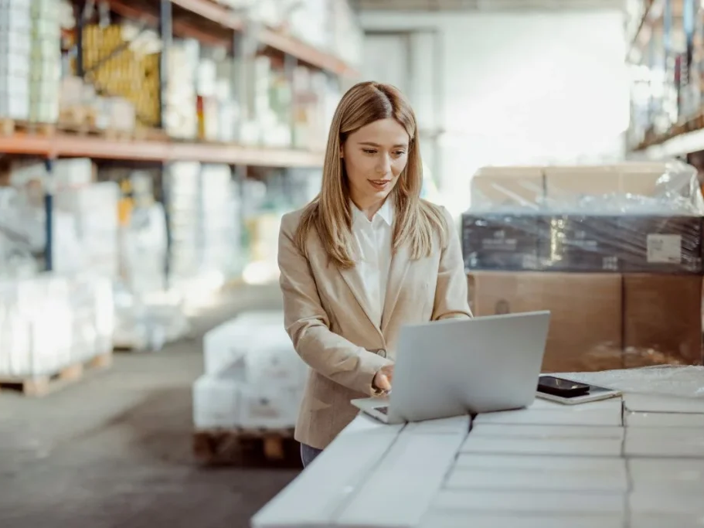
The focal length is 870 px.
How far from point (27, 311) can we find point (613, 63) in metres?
12.7

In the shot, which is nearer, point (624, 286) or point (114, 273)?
point (624, 286)

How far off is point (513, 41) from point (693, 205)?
13.5 metres

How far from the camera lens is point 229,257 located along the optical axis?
10.2 metres

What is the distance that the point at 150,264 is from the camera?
8.10 m

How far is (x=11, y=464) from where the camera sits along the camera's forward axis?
438 cm

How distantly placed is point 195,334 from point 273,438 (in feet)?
11.1

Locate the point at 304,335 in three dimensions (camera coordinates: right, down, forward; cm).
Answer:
(-12, 18, 219)

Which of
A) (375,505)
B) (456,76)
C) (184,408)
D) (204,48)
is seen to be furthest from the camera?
(456,76)

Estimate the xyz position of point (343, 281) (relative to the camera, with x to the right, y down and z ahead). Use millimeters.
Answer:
(-22, 47, 2293)

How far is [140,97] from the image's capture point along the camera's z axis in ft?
27.7

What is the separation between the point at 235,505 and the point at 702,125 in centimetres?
310

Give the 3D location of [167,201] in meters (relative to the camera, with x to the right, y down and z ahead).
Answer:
(-1.86, -0.63, 8.77)

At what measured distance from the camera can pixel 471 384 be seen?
1777 millimetres

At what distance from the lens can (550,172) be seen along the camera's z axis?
3563 mm

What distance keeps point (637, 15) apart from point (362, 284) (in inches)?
317

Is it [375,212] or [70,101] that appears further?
[70,101]

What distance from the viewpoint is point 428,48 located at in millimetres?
16572

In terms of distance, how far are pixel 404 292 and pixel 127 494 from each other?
2.21 metres

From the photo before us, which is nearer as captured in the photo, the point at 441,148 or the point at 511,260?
the point at 511,260

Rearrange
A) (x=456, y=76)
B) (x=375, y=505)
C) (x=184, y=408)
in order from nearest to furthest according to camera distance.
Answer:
(x=375, y=505)
(x=184, y=408)
(x=456, y=76)

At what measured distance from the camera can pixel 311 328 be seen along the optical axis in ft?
7.23

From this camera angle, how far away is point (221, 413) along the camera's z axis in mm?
4483
